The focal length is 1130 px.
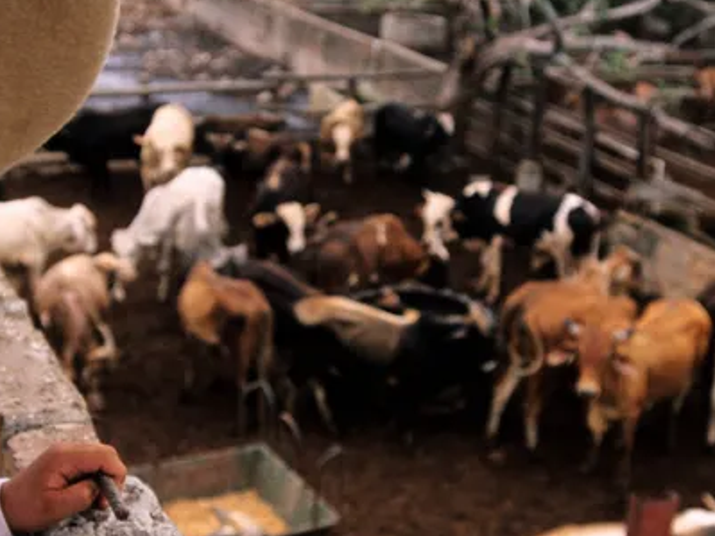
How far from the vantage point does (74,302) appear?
22.9 ft

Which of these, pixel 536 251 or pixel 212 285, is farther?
pixel 536 251

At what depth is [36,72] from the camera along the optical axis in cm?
139

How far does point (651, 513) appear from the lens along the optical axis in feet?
8.69

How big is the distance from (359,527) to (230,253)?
7.44ft

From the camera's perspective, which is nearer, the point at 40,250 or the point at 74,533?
the point at 74,533

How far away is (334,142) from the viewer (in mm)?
11860

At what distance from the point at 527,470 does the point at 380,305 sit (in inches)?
54.2

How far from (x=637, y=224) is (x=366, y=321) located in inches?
124

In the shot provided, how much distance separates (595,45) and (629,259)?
2340 millimetres

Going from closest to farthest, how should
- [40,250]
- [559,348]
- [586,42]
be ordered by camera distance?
[559,348]
[40,250]
[586,42]

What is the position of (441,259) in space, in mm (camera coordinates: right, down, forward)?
(663, -67, 8974)

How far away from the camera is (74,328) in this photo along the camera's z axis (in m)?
6.93

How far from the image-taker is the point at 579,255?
9.18m

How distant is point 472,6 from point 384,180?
6.68 ft

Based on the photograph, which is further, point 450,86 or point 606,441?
point 450,86

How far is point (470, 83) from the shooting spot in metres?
11.9

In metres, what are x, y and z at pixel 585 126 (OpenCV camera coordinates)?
(2.09, -1.30, 10.52)

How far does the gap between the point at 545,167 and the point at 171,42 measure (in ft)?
30.4

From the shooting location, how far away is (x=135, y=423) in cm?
700

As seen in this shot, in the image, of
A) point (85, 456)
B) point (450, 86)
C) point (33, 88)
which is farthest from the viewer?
point (450, 86)

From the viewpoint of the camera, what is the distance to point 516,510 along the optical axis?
20.9ft

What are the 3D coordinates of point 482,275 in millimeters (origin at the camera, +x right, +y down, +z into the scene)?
(1030, 63, 9353)
